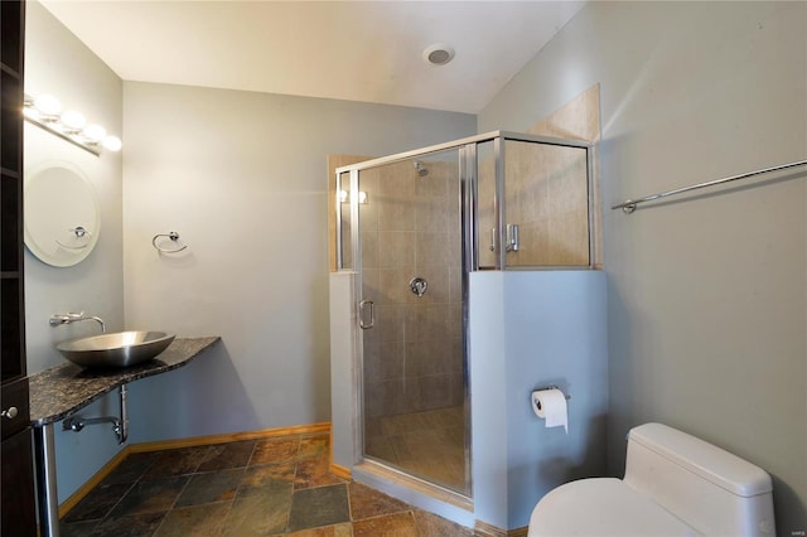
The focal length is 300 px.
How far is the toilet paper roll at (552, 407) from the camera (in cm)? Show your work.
Endpoints: (550, 387), (550, 428)
Physical span: about 17.6 cm
Apparent span = 428 - 387 = 41 px
Depth = focal length * physical span / apparent span = 300 * 17.6 / 41 = 128.8 cm
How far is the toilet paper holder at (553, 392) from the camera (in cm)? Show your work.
Endpoints: (531, 396), (570, 395)
Physical span: about 17.9 cm
Apparent span = sqrt((570 - 531)^2 + (396 - 395)^2) = 39 px
Depth = focal length * physical span / apparent span = 300 * 17.9 / 39 = 137.7 cm
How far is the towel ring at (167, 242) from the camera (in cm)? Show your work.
Endpoints: (152, 246), (182, 241)
Physical span: about 20.8 cm
Apparent span = sqrt((182 - 152)^2 + (246 - 241)^2) = 30 px
Depth = focal length * physical span / apparent span = 300 * 20.8 / 30 = 208.0 cm
